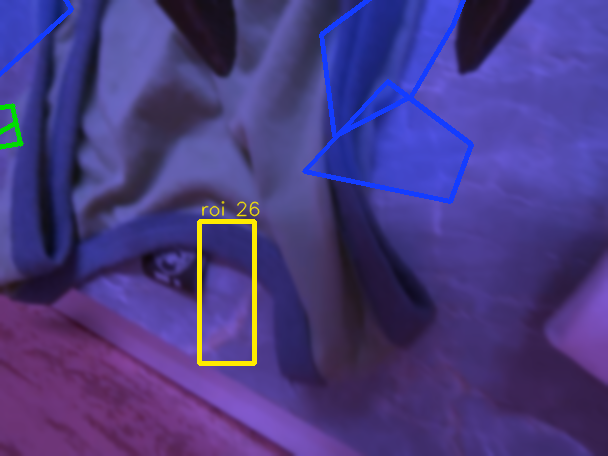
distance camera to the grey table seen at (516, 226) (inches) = 5.2
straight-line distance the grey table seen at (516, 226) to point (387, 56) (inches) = 3.2
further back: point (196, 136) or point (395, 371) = point (196, 136)
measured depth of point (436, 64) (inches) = 5.8
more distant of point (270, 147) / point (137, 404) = point (137, 404)
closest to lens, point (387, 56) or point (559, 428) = point (559, 428)
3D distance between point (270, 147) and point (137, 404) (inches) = 5.8
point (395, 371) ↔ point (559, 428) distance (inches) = 2.5
